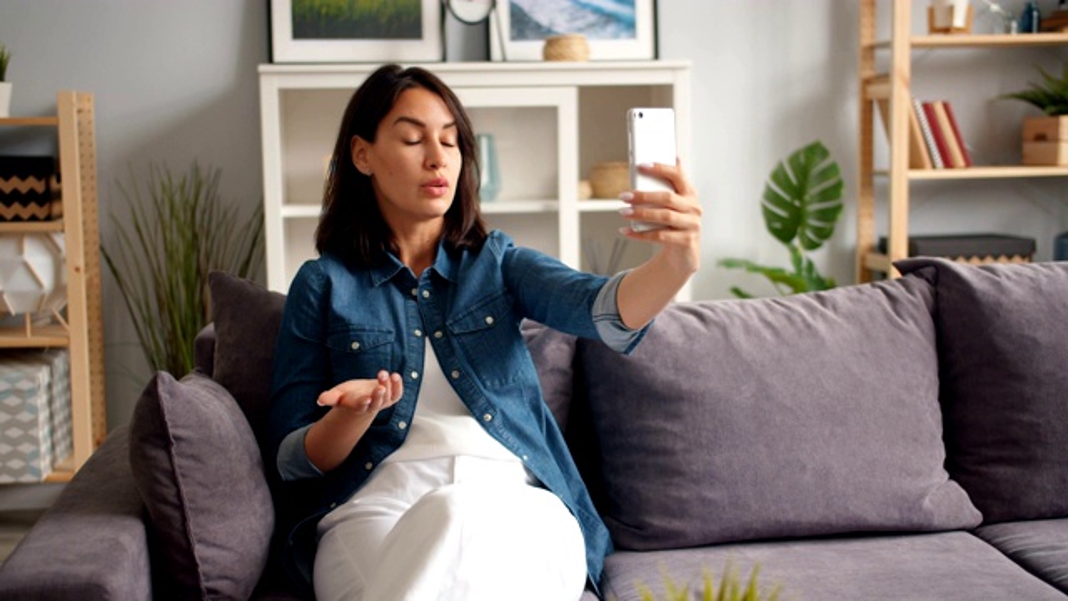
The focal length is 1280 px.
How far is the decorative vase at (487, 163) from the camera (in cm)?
381.2
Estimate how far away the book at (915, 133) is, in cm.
400.4
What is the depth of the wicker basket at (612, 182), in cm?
383.2
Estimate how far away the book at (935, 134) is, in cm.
404.3
